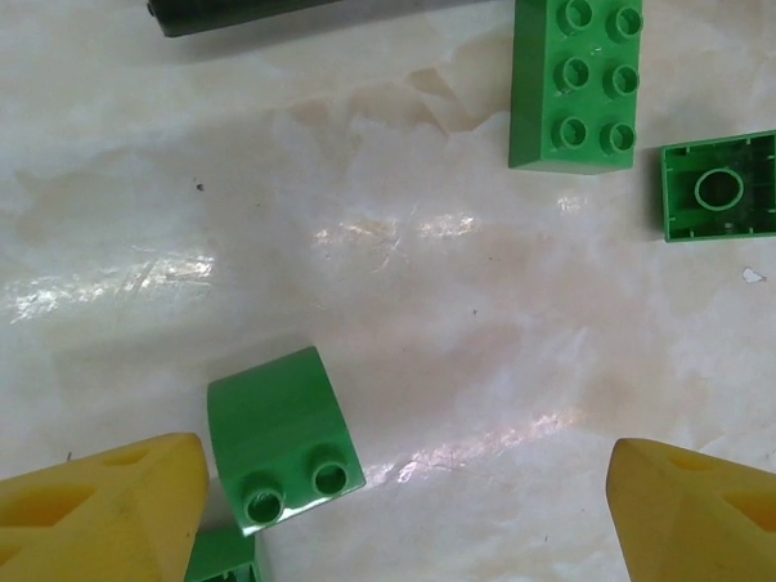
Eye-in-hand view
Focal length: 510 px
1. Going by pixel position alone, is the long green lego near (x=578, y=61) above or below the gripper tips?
above
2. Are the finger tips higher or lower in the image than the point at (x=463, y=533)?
higher
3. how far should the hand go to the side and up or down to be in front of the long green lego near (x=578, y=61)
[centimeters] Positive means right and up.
+4.7, +6.5
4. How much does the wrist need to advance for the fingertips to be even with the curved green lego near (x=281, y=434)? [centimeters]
2.0
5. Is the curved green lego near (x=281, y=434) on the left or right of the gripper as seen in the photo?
left
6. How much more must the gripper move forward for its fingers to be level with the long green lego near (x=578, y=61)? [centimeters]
8.1
